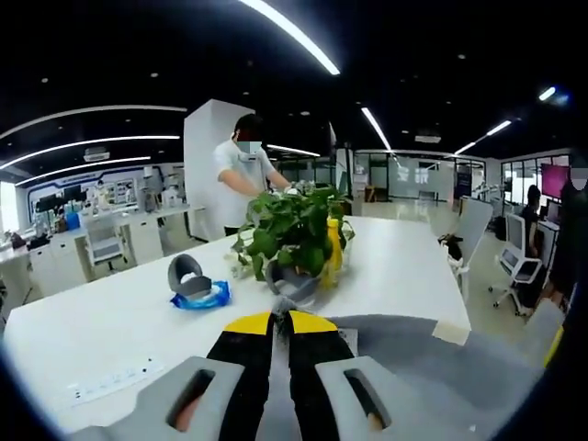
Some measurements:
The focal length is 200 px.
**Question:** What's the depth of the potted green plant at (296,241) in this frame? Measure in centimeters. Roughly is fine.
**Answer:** 54 centimeters.

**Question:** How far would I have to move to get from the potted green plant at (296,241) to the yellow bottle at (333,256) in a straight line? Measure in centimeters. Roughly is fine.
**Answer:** 12 centimeters.

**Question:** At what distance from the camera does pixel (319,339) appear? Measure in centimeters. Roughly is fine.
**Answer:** 8 centimeters.

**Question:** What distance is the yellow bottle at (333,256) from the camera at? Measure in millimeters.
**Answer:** 531 millimeters.

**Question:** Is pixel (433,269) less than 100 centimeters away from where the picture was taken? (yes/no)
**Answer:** Yes.

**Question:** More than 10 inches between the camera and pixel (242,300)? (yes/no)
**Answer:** Yes.

